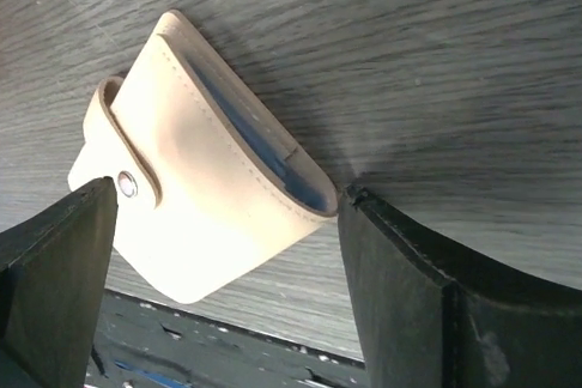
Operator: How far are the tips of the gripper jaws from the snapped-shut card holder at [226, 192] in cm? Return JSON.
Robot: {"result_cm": 0.3}
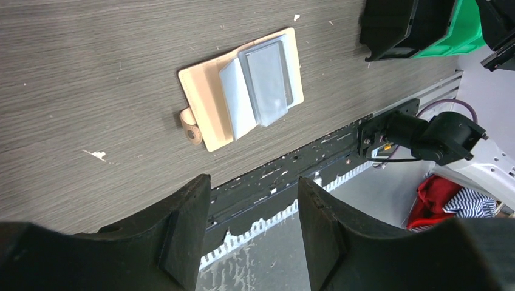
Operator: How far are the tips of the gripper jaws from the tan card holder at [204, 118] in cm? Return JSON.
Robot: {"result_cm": 17.3}
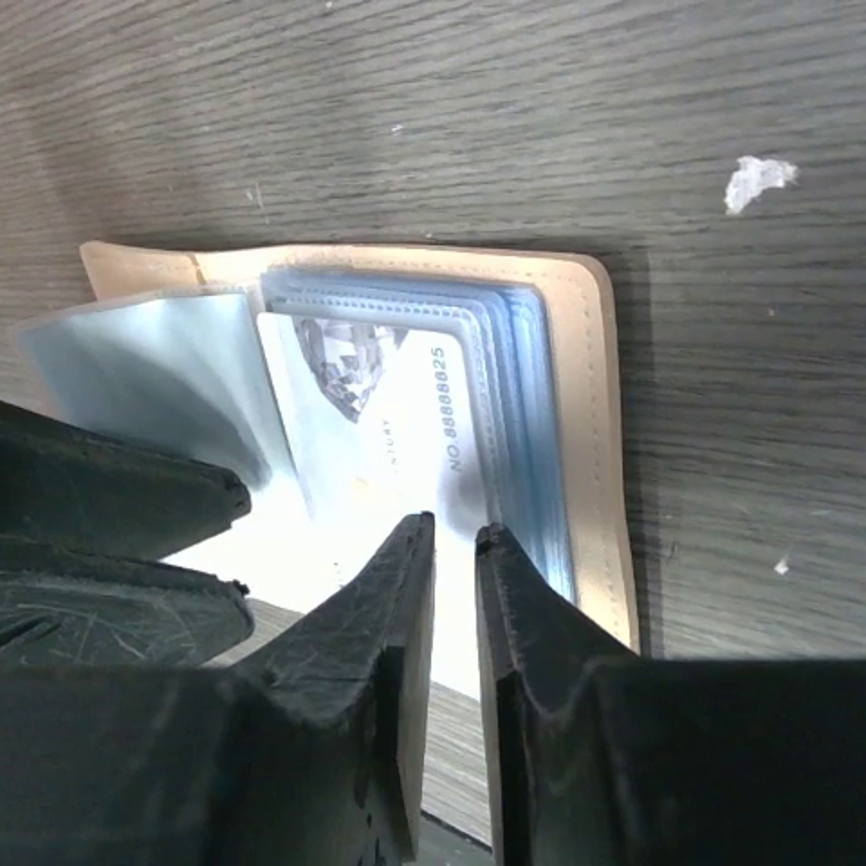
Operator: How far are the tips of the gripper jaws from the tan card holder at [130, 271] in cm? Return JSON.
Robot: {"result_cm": 11.5}
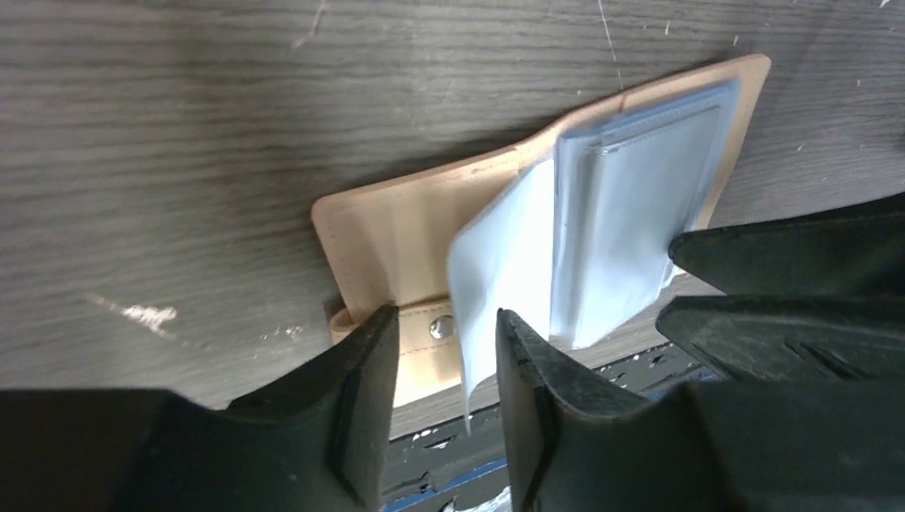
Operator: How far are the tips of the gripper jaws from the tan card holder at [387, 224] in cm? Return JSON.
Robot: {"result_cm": 3.9}
